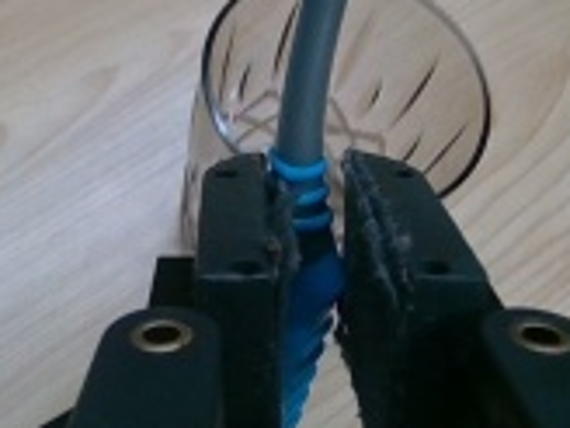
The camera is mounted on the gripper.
The toothbrush at (x=328, y=19) — depth? A rough figure will do. Write numbers in words. -> Nine centimetres
Camera distance of point (x=109, y=151)? A rough figure will do. Write numbers in words. -> Twenty-eight centimetres
How far does point (x=547, y=168) lie from the point of view of this shot? A rough figure will do. Write numbers in words. -> Thirty-two centimetres
Tell which is farther away: point (x=1, y=339) or point (x=307, y=294). -> Point (x=1, y=339)
Could you tell me how far apart point (x=199, y=415) and the toothbrush at (x=328, y=19) really are? A rough figure will do. Write numbers in words. -> Five centimetres
What's the front-to-back distance from point (x=408, y=325) to point (x=394, y=140), relative to the camera? A rough figure will do. Write numbers in words. -> Eighteen centimetres
At what distance from the camera does point (x=199, y=415) appear? A rough figure will do. Write numbers in words. -> Six centimetres
